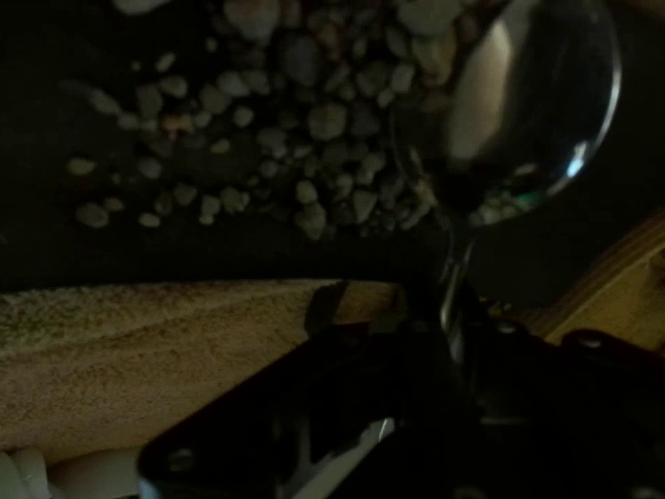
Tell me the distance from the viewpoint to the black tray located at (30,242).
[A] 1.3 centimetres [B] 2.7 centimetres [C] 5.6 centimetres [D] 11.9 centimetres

D

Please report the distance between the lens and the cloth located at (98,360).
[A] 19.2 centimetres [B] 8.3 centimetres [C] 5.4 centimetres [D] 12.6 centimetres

A

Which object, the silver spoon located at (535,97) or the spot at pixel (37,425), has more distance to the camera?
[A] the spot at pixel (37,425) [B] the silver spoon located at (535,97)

A

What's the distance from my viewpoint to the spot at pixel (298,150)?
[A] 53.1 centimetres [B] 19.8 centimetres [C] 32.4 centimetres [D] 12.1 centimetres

D

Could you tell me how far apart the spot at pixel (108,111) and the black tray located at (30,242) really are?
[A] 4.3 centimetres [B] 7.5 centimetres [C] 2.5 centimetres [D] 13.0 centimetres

A

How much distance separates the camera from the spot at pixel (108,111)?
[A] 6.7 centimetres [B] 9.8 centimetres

B

